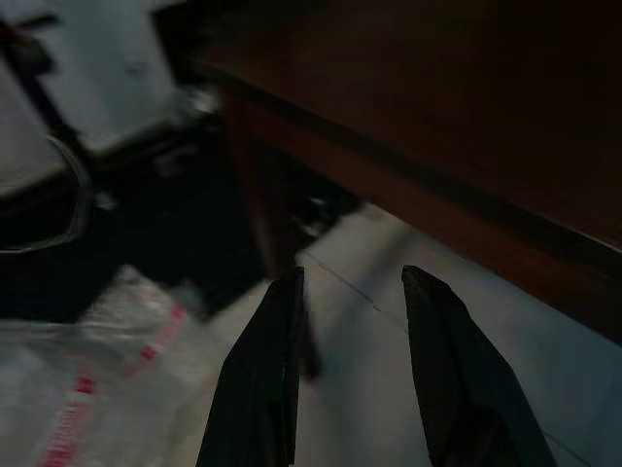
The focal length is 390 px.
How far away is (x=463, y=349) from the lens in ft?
0.244

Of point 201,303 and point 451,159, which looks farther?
point 201,303

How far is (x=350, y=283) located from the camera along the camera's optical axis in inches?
41.26

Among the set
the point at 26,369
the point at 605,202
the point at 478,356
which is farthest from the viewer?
the point at 26,369

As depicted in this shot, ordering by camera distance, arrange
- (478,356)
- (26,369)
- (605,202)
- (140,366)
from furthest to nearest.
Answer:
(140,366), (26,369), (605,202), (478,356)

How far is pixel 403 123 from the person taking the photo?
260 mm

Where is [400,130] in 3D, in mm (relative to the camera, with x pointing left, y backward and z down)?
(-58, -254, -62)

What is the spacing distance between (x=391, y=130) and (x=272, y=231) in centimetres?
30.3

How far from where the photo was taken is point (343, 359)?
89.8 cm

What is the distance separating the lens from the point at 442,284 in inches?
4.44

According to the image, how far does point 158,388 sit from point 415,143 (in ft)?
2.702

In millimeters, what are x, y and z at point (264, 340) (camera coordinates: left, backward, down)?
(9, -77, 21)

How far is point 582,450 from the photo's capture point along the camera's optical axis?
0.740 meters

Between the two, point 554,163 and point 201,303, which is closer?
point 554,163

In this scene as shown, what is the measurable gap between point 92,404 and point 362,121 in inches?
28.85

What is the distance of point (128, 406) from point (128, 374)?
12.3 cm

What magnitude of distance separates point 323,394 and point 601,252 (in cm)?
75.6

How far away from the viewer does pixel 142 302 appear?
98.8 centimetres

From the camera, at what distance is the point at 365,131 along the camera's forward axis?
0.852 ft

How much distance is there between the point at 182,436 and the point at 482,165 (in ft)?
2.736

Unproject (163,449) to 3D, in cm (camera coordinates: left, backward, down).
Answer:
(28.5, -78.9, 43.0)

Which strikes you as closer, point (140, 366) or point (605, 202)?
point (605, 202)

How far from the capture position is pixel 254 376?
0.230 feet
